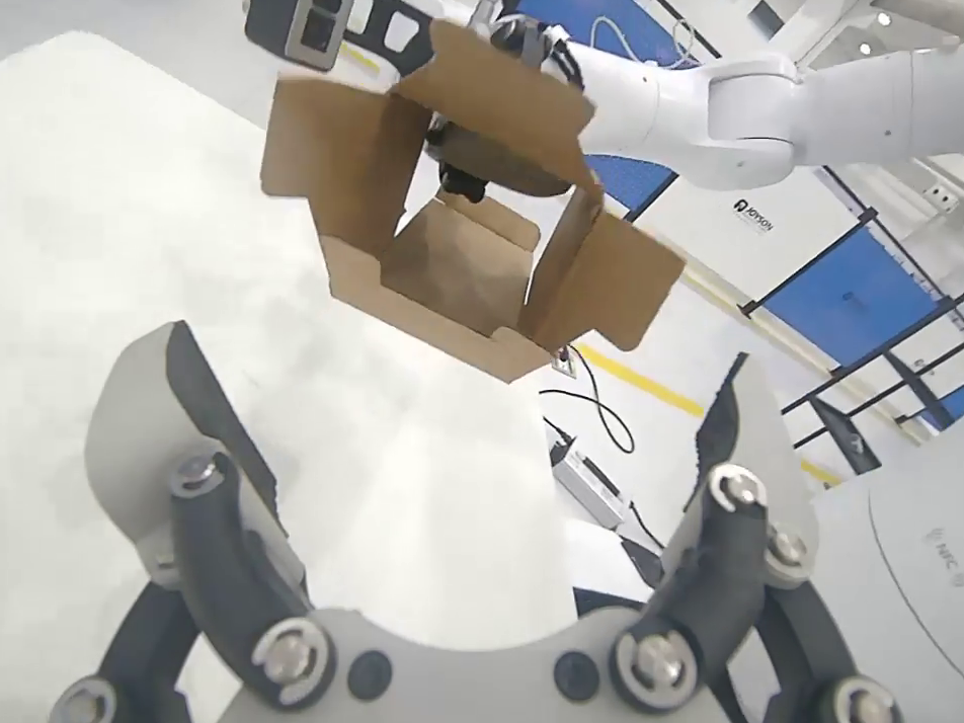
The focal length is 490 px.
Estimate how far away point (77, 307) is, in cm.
30.5
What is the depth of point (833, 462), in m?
2.821
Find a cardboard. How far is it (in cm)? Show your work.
Pixel: (344, 138)
Edge pixels: (275, 94), (661, 305)
Apparent size = √((661 - 275)² + (305 - 94)²) = 440 px
Real size ≈ 12.8 cm
Distance = focal length × real size / apparent size = 490 × 12.8 / 440 = 14.3 cm
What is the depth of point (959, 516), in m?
0.299
